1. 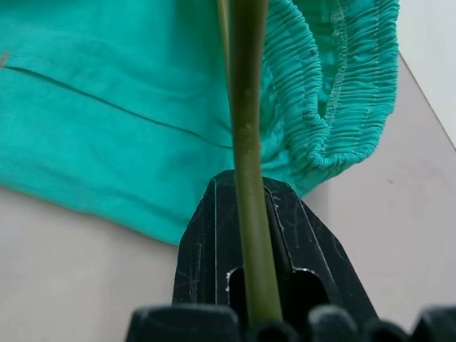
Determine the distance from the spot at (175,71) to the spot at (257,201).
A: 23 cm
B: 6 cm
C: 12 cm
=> C
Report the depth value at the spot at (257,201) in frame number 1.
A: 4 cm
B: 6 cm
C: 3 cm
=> B
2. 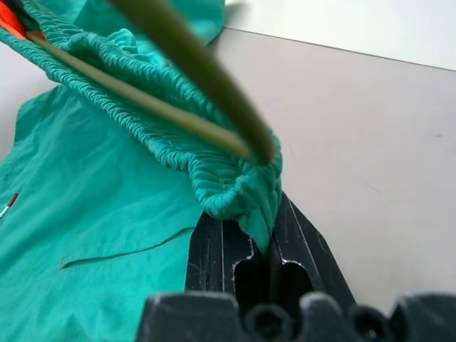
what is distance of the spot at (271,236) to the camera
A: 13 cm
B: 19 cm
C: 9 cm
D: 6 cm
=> D
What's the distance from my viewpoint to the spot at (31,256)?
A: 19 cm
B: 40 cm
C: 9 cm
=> A
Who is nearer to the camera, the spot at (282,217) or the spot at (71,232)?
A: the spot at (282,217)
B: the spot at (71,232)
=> A
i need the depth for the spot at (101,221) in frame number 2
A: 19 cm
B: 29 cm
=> A
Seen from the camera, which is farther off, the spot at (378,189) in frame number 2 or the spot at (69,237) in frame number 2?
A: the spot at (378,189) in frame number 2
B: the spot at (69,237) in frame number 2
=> B
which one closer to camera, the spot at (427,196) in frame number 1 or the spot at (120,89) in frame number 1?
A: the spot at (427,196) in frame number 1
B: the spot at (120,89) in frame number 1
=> B
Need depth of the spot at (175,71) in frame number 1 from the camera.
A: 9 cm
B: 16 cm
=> B
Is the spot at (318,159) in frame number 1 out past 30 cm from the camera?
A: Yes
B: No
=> B
